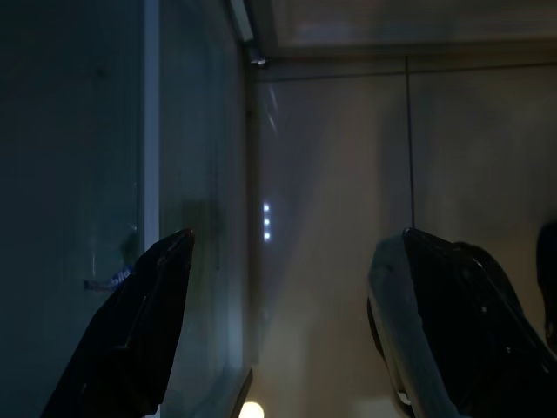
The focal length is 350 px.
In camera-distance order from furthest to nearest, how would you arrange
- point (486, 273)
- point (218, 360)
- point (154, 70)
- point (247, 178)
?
point (247, 178) → point (218, 360) → point (154, 70) → point (486, 273)

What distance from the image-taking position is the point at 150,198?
0.750 feet

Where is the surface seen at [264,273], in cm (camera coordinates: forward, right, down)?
(53.3, -2.3, 9.9)

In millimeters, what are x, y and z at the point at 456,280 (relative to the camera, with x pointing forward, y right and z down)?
(79, 40, 16)

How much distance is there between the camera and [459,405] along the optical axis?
0.076 m

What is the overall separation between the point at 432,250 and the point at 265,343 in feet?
1.571

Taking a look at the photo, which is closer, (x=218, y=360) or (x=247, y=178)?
(x=218, y=360)

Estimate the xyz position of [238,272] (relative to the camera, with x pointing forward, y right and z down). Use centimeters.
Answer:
(47.6, -5.6, 8.6)

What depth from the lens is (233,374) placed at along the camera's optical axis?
18.13 inches

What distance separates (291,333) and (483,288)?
483 mm

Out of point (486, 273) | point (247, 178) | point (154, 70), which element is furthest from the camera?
point (247, 178)

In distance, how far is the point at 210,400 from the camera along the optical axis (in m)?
0.386

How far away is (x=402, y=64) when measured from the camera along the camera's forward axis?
55.5cm

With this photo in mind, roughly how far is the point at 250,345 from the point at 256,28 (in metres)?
0.444

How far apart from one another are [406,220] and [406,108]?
0.180 m

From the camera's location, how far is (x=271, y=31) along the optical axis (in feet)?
1.506

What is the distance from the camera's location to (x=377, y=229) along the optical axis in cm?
53.5

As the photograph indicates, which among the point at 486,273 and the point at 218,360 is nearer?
the point at 486,273

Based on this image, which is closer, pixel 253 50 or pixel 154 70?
pixel 154 70

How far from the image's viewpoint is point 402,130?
0.552 m

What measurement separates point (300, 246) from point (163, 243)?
44.6 cm

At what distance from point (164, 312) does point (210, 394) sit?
369 millimetres

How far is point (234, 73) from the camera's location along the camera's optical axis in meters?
0.475
